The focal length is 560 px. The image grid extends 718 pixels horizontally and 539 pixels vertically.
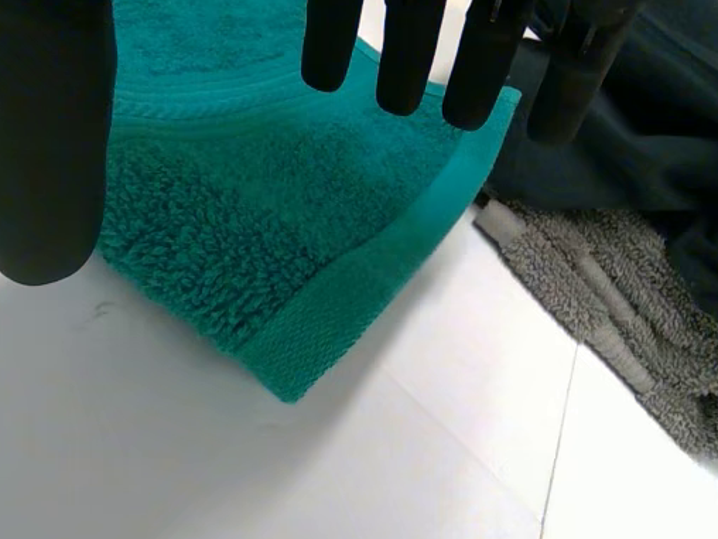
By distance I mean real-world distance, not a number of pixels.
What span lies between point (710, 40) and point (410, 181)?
124 millimetres

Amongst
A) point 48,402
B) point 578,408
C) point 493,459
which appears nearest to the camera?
point 48,402

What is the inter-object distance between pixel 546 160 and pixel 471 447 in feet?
0.395

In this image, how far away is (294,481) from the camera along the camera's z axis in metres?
0.137

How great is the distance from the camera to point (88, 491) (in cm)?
10.9

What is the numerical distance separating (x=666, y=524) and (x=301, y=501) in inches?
6.18

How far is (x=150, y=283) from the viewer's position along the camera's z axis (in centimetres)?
13.5

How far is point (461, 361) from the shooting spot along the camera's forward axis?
19.9 cm

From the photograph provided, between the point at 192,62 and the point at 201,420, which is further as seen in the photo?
the point at 192,62

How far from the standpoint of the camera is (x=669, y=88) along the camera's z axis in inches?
8.25

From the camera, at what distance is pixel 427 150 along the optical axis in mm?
239

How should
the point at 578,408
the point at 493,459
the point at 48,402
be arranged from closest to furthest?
the point at 48,402
the point at 493,459
the point at 578,408

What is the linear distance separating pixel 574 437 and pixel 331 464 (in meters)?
0.111

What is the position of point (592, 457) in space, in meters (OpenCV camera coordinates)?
(0.086, 0.070, 0.213)

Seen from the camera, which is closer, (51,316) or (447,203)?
(51,316)

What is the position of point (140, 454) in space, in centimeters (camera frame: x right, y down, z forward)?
(-4.7, 4.0, 11.8)

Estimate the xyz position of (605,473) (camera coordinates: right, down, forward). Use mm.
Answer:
(91, 75, 213)

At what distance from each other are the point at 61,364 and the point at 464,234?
0.563 ft

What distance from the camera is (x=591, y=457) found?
21.3 centimetres

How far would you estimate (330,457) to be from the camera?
0.146 m

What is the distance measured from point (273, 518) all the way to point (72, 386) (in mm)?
54

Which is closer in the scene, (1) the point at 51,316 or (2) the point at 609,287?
(1) the point at 51,316

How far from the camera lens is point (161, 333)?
0.444 feet
